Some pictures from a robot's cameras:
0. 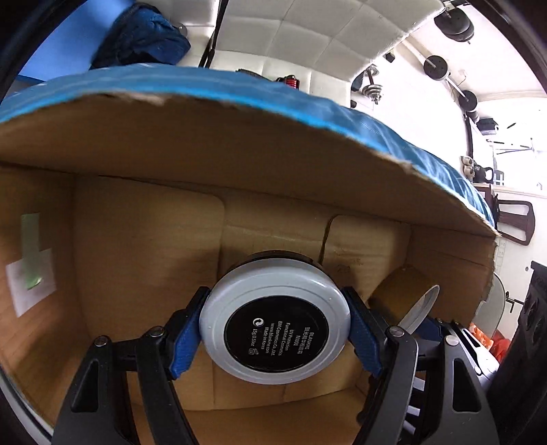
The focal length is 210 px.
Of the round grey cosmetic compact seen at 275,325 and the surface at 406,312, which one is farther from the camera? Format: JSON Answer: {"value": "surface at 406,312"}
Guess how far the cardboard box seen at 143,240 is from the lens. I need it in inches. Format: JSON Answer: {"value_in": 4.4}
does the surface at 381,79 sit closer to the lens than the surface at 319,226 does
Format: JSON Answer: {"value": false}
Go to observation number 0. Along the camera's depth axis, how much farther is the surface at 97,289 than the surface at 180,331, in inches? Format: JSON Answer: {"value_in": 1.2}
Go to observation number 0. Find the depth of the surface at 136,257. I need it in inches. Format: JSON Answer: {"value_in": 4.4}
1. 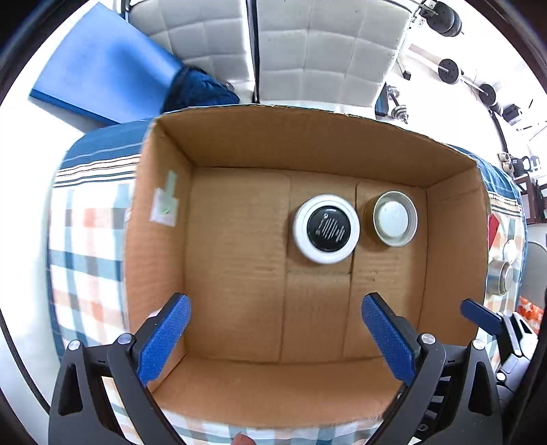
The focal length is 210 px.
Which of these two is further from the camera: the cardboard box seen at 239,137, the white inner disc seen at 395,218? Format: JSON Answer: {"value": "white inner disc"}
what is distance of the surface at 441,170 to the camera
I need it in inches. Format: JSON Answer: {"value_in": 7.1}
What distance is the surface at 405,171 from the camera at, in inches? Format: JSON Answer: {"value_in": 8.1}
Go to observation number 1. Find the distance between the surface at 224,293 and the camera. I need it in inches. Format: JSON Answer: {"value_in": 9.2}
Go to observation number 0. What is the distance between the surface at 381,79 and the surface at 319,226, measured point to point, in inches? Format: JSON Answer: {"value_in": 55.1}
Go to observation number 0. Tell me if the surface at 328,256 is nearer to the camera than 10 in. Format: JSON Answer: {"value": true}
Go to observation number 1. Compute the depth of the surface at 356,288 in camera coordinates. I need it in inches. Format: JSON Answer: {"value_in": 9.3}
